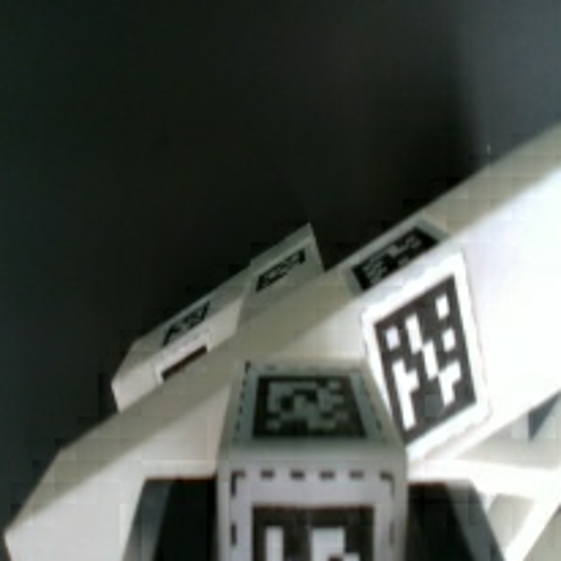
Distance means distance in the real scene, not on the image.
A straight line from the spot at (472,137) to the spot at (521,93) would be 2.4 cm long.
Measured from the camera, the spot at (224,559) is 6.8 cm away.
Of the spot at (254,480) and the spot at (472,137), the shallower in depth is the spot at (254,480).
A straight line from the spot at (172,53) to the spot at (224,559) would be 15.7 cm long.
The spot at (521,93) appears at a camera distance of 19.7 cm.
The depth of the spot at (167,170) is 20.1 cm.
